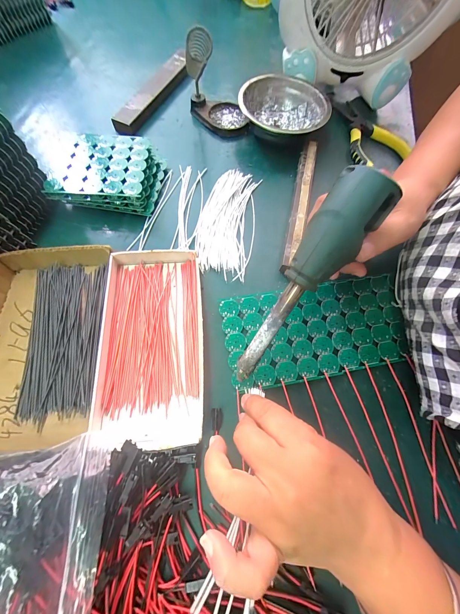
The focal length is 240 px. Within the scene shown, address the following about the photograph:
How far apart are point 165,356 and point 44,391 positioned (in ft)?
0.36

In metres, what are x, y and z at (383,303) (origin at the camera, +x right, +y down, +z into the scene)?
(0.170, -0.004, 0.271)

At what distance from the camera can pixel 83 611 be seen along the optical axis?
0.13m

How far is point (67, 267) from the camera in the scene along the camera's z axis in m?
0.27

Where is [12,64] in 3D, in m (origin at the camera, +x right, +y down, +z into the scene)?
(-0.342, -0.381, 0.384)

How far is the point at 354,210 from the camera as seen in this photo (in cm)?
15.9

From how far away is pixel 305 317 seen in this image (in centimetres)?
26.1

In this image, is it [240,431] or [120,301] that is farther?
[120,301]

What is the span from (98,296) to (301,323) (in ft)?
0.71

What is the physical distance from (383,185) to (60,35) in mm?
624

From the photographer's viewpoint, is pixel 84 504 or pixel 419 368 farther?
pixel 419 368

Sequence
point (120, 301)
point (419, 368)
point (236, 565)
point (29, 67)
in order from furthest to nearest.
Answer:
1. point (29, 67)
2. point (120, 301)
3. point (419, 368)
4. point (236, 565)

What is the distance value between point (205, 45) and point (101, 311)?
322 millimetres

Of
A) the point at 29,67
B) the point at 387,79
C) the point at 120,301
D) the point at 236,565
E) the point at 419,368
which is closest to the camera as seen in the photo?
the point at 236,565

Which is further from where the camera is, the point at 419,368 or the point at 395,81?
the point at 395,81

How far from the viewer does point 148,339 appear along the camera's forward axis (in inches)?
9.55

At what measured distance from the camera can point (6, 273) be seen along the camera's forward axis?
0.25 m

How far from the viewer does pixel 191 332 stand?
0.25 meters

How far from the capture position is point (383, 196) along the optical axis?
0.16 meters

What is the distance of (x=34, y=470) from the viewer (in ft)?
0.50

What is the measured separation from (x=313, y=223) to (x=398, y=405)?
202mm

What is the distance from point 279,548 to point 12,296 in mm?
315

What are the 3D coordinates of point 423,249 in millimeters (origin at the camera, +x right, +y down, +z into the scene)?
(166, -50, 209)
